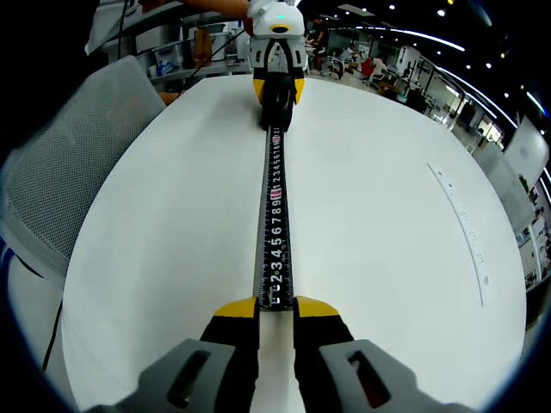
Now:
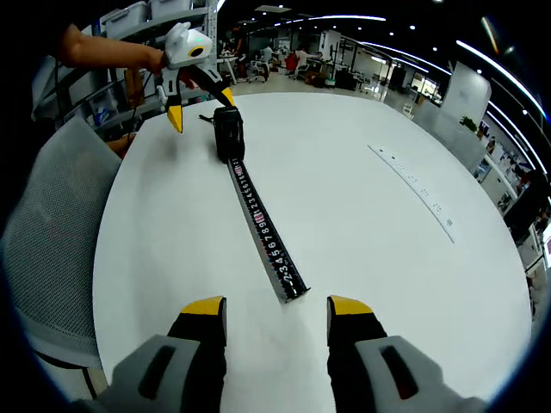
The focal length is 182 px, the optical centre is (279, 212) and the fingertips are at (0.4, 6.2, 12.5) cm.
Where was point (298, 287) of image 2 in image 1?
[284, 297]
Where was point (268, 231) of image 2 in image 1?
[279, 212]
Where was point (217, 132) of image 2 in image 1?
[265, 96]
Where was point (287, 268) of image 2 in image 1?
[282, 267]
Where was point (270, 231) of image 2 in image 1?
[282, 214]
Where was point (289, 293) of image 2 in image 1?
[267, 301]
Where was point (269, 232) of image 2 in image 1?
[279, 214]
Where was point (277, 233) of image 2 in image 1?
[288, 218]
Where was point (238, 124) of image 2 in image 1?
[288, 92]
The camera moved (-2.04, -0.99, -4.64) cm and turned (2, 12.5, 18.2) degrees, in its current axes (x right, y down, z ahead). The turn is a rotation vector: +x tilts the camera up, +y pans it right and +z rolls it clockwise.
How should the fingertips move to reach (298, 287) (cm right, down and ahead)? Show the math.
Same point in image 1: (284, 297)
Lens distortion: small
Without the rotation = (284, 297) rotated by (-2, -12.5, -18.2) degrees = (272, 305)
Parallax in x = 272 - 298 = -26 px
Pixels from centre = 272 - 279 = -7 px
Depth = (focal length * move right - pixels from centre * move ahead) / parallax = (182 * (-2.04) - (-7) * (-4.64)) / (-26) = (-371.28 - 32.48) / (-26) = -403.76 / (-26) = 15.5 cm
Right of the camera ~ 1.8 cm
Down from the camera ~ 6.9 cm
Offset = (right, down, depth) - fingertips = (1.8, 6.9, 15.5) - (0.4, 6.2, 12.5) = (1.4, 0.7, 3.0) cm
Between the fingers? no
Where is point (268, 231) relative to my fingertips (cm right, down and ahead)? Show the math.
Same point in image 1: (279, 212)
Lens distortion: small
Without the rotation = (279, 212) rotated by (-2, -12.5, -18.2) degrees = (240, 225)
Parallax in x = 240 - 268 = -28 px
Pixels from centre = 240 - 279 = -39 px
Depth = (focal length * move right - pixels from centre * move ahead) / parallax = (182 * (-2.04) - (-39) * (-4.64)) / (-28) = (-371.28 - 180.96) / (-28) = -552.24 / (-28) = 19.7 cm
Right of the camera = (x - centre x) * depth / focal length = (268 - 279) * 19.7 / 182 = -1.2 cm
Down from the camera = (y - centre y) * depth / focal length = (231 - 212) * 19.7 / 182 = 2.1 cm
Offset = (right, down, depth) - fingertips = (-1.2, 2.1, 19.7) - (0.4, 6.2, 12.5) = (-1.6, -4.1, 7.2) cm
Between the fingers? no
